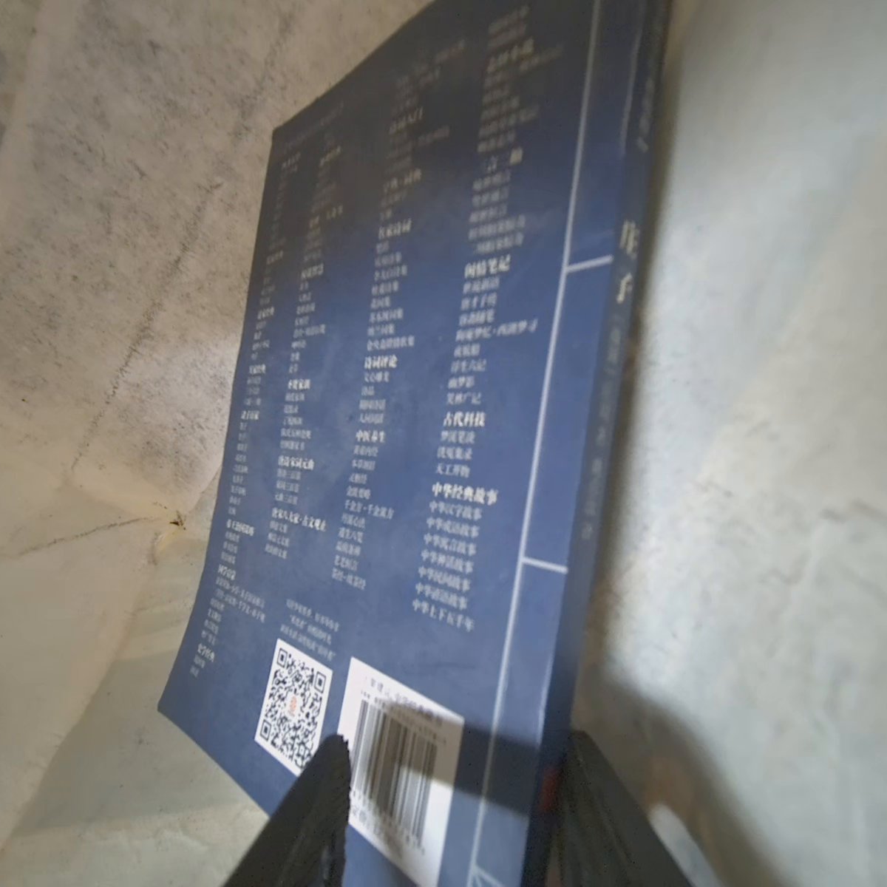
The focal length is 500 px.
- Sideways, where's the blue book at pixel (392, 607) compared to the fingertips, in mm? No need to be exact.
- 15 mm left
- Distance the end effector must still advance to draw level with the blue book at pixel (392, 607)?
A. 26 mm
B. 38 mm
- A
